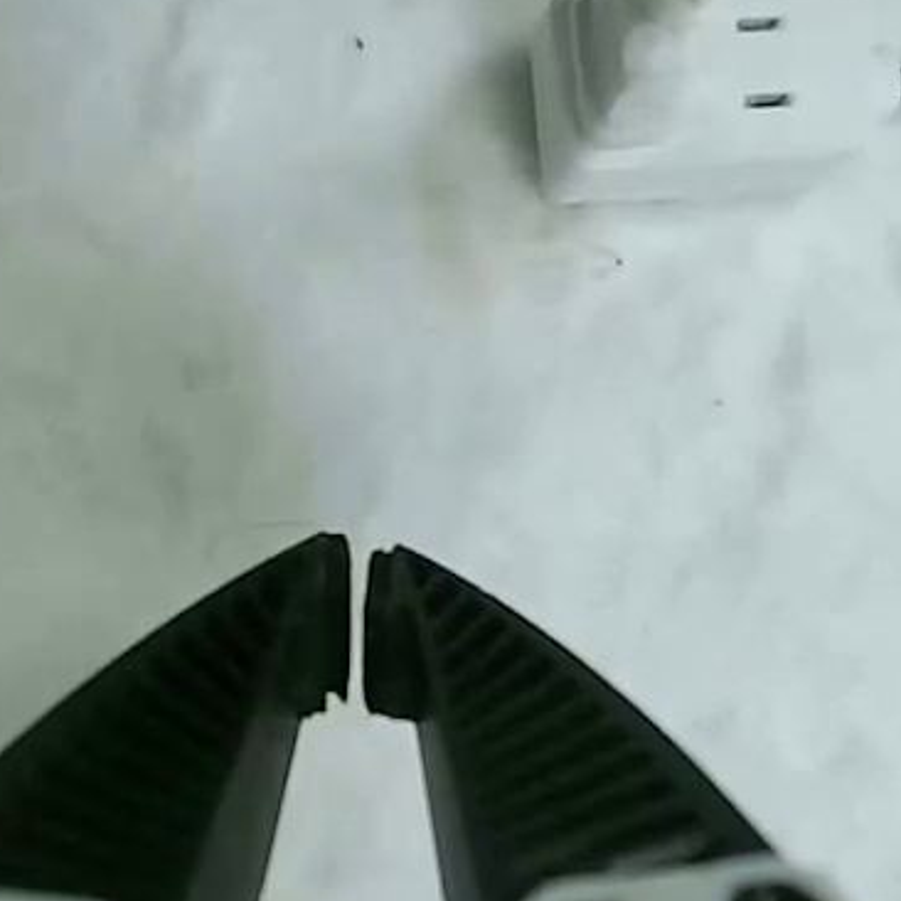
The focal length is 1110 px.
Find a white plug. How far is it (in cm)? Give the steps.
Pixel: (688, 107)
Opposite edges: (532, 62), (881, 48)
Span in the image = √((881 − 532)² + (62 − 48)²) = 349 px
Actual span ≈ 5.6 cm
Distance = focal length × actual span / span in the image = 1110 × 5.6 / 349 = 17.8 cm
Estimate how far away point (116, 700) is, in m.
0.104
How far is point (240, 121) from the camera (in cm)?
18.2
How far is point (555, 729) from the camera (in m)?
0.101
